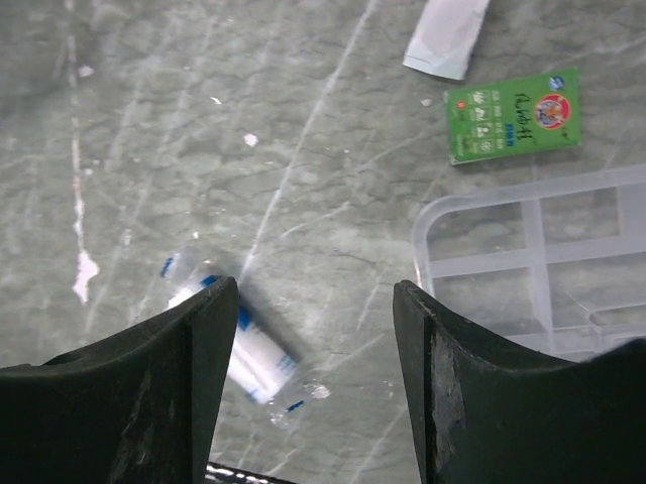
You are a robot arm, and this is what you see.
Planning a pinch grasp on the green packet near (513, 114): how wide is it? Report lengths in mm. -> Approx. 33mm.
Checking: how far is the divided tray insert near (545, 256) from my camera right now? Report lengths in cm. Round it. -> Approx. 21cm.
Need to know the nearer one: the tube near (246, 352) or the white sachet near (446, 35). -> The white sachet.
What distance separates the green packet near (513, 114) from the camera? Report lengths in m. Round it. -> Approx. 0.18m.
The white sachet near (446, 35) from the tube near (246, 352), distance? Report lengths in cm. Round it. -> Approx. 19cm.
